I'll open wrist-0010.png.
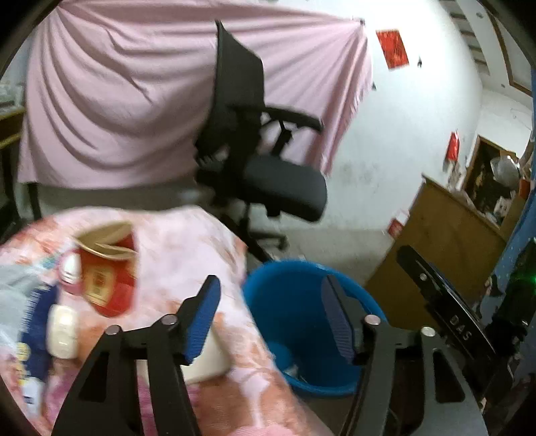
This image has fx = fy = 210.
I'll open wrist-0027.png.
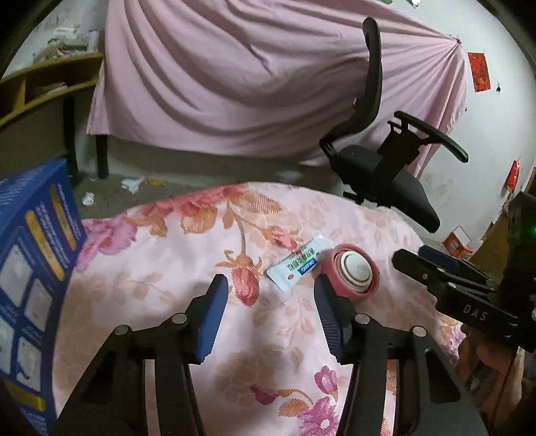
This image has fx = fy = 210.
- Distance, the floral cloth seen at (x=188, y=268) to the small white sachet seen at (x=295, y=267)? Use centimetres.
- 8.7 centimetres
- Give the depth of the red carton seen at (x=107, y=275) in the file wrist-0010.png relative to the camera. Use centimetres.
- 14.8 centimetres
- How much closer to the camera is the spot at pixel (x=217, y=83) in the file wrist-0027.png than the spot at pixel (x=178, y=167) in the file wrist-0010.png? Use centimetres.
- 22.0 centimetres
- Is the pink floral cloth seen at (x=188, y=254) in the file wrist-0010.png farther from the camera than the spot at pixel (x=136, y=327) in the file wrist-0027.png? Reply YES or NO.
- YES
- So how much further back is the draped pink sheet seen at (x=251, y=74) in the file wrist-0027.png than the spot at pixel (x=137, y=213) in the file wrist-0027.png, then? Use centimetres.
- 48.3 centimetres
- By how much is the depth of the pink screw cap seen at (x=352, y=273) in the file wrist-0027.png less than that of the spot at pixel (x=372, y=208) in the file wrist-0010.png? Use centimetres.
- 153.0 centimetres
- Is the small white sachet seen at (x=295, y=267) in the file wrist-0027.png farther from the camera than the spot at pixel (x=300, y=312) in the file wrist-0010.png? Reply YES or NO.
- NO
